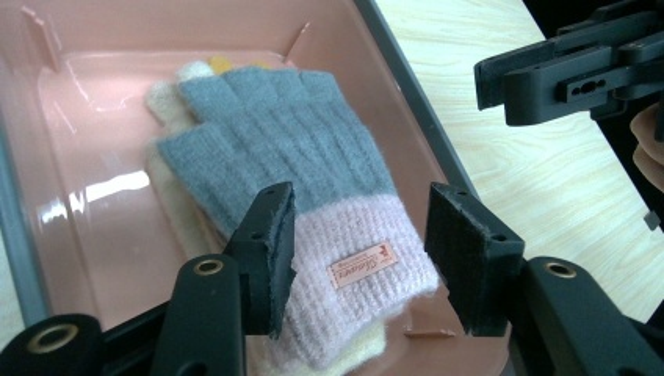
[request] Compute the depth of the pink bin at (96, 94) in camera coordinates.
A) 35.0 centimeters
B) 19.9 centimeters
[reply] B)
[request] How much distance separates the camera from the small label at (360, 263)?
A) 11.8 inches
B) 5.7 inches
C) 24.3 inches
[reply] B)
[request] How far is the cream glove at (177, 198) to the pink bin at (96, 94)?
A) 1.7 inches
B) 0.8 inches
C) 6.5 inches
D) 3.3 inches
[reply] D)
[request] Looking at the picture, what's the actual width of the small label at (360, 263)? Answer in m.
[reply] 0.010 meters
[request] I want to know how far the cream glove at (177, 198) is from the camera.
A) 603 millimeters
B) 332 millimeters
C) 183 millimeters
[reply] C)
